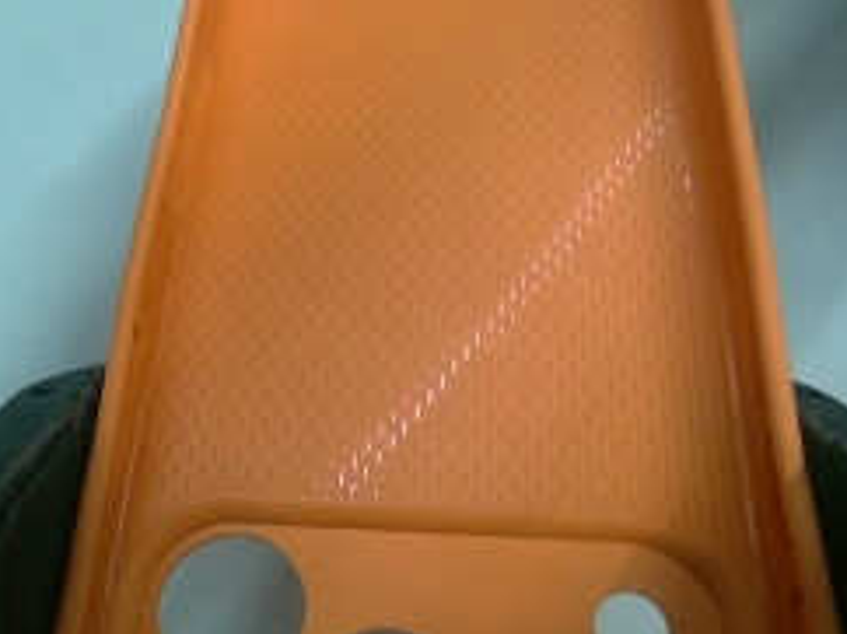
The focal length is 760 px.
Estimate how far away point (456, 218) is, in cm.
9.2
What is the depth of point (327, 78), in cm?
10.1
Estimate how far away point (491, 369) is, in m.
0.084
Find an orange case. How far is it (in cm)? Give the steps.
Pixel: (449, 380)
Opposite edges: (113, 359), (785, 359)
Size in the image = 785 - 113 = 672 px
True size ≈ 6.8 cm
Distance = focal length · true size / size in the image = 760 · 6.8 / 672 = 7.7 cm
